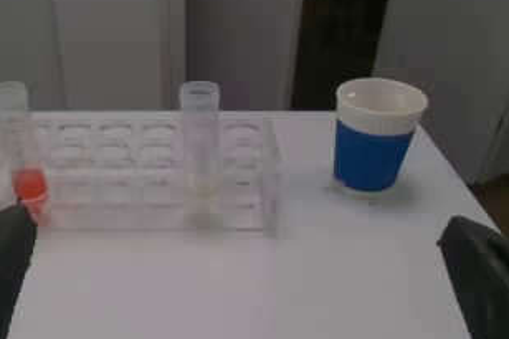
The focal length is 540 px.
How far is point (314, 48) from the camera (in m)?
2.766
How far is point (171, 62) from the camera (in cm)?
114.2
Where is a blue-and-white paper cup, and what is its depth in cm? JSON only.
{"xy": [382, 105], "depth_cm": 49.5}
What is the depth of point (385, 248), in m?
0.451
